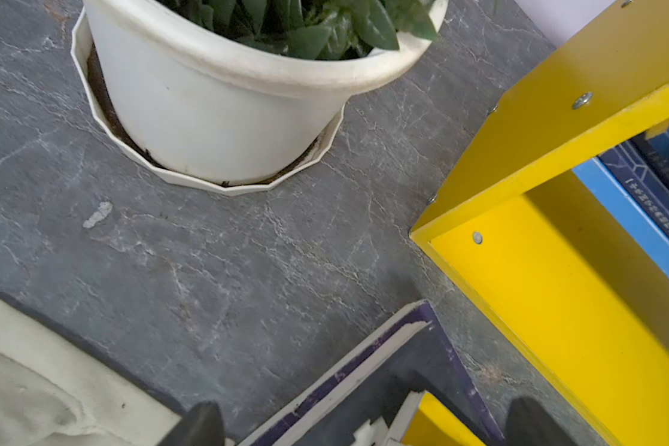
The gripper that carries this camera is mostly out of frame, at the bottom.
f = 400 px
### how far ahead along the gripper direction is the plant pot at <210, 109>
4.1 inches.

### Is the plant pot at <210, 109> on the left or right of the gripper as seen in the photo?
Left.

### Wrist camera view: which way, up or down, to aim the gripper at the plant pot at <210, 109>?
Up.

